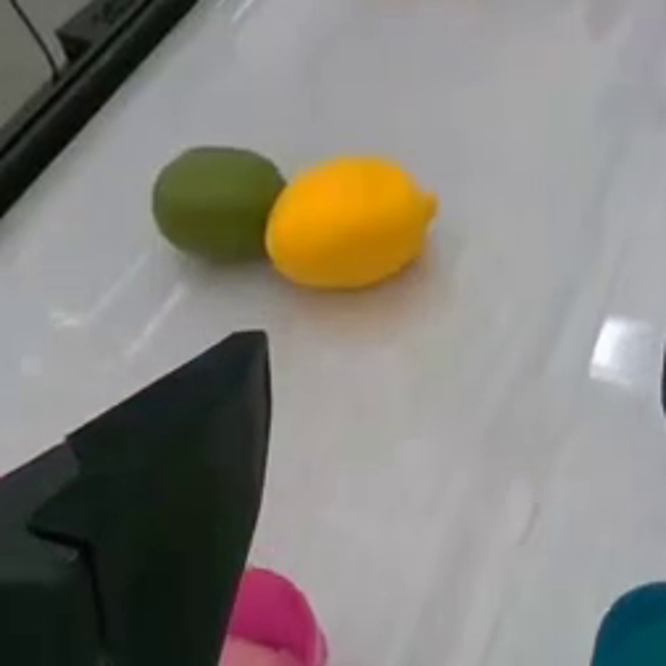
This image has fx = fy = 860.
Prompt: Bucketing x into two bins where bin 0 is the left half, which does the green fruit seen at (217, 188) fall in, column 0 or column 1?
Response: column 0

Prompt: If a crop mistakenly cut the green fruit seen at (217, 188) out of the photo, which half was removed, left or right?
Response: left

